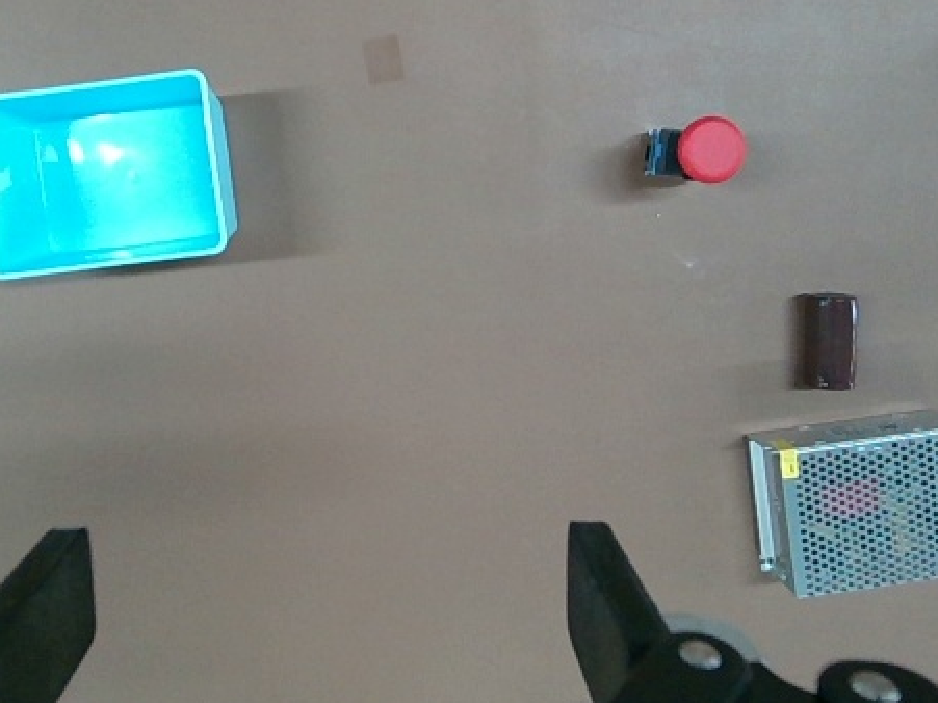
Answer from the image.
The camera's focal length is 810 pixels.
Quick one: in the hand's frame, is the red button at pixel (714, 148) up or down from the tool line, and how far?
up: 8.8 cm
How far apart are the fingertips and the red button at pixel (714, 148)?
38.0 cm
